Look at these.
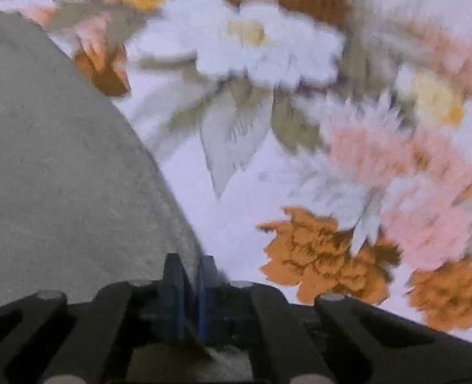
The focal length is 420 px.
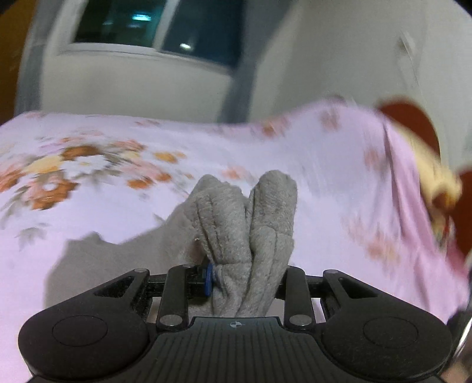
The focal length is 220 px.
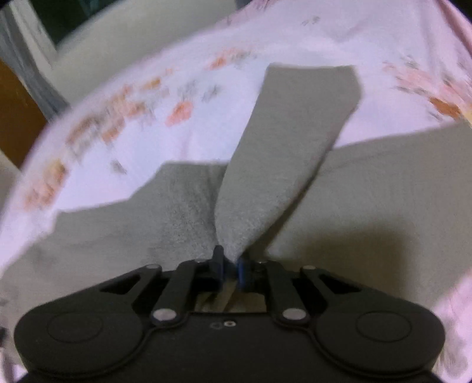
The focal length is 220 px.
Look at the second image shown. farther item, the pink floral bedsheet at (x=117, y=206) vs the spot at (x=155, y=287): the pink floral bedsheet at (x=117, y=206)
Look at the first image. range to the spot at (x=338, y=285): 7.5 in
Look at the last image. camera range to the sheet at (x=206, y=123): 11.5 in
